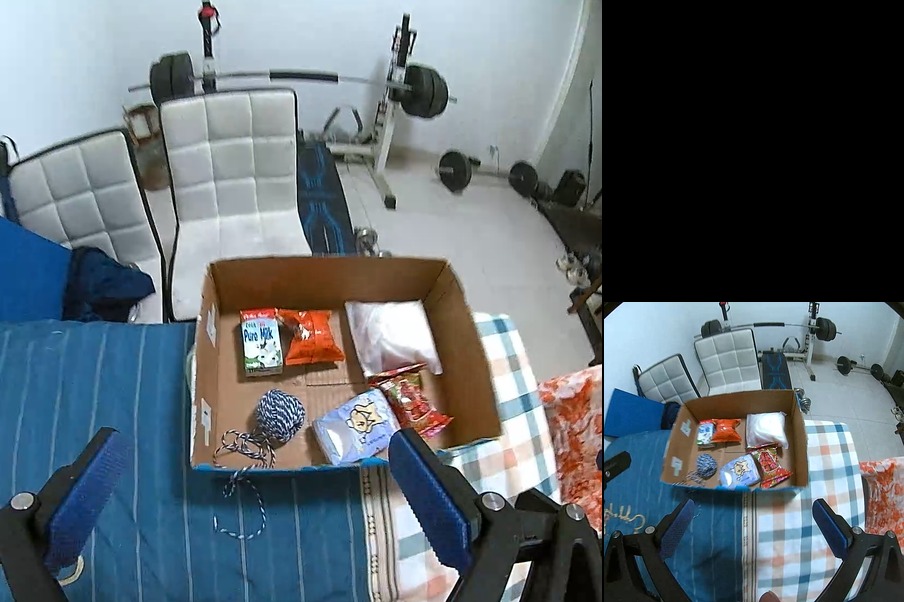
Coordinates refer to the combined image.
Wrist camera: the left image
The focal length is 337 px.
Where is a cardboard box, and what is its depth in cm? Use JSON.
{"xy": [467, 345], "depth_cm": 37.2}
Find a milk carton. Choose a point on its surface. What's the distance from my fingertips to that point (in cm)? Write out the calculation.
Where the fingertips would meet: at (254, 421), depth: about 13.1 cm
Milk carton: at (262, 347), depth: about 43.5 cm
Forward = object depth - fingertip depth = 43.5 - 13.1 = 30.4 cm
Right of the fingertips: about 0.9 cm
Down from the fingertips: about -1.6 cm
Distance = sqrt(forward^2 + right^2 + down^2) = sqrt(30.4^2 + 0.9^2 + (-1.6)^2) = 30.5 cm
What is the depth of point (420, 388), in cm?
43.1
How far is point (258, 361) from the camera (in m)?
0.426
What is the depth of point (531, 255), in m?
1.594
